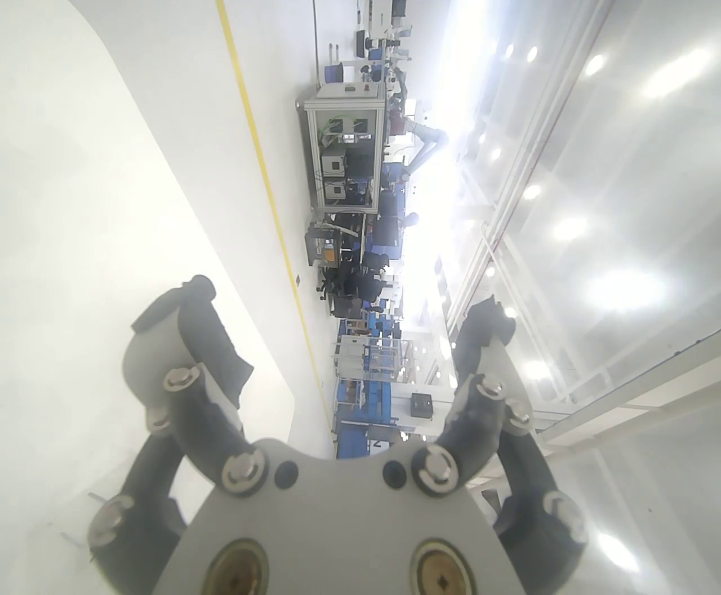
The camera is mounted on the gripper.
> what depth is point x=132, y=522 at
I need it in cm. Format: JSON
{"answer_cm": 6.6}
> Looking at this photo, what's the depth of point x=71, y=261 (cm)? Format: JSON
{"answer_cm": 24.8}
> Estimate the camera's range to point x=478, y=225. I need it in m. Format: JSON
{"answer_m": 6.079}
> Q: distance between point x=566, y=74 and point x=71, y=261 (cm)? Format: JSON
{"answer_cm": 655.7}
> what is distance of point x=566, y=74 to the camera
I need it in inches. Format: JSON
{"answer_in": 162.3}
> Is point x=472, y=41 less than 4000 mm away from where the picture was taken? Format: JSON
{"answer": false}
